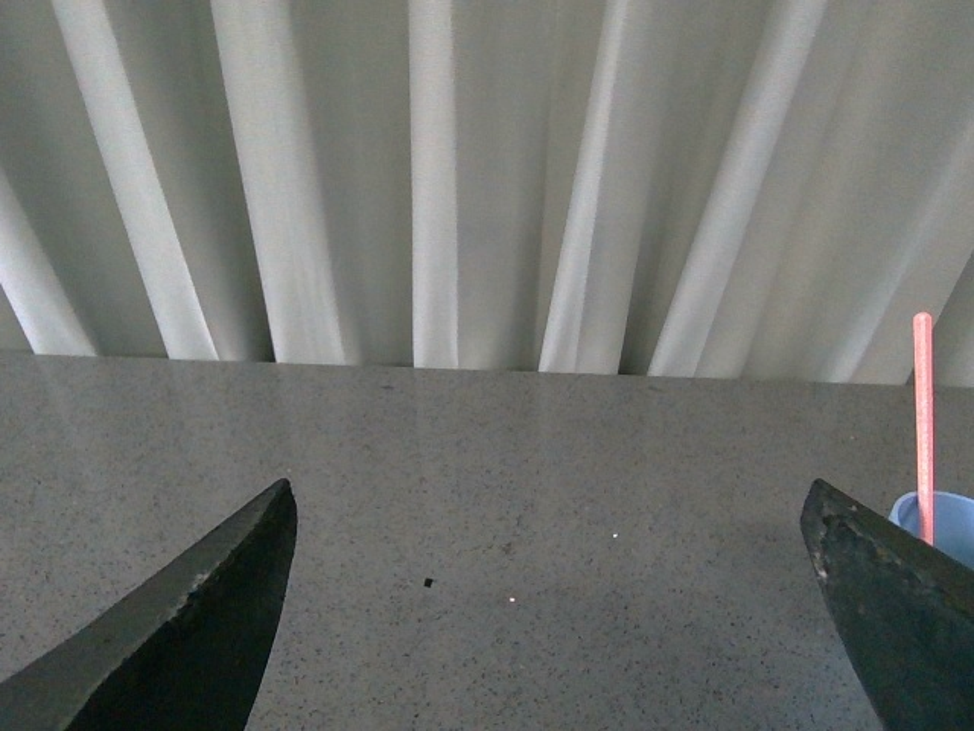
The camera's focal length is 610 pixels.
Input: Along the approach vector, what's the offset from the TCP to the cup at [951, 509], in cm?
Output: 19.6 cm from the fingertips.
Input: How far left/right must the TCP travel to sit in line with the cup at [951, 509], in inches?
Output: Something like 10.7 in right.
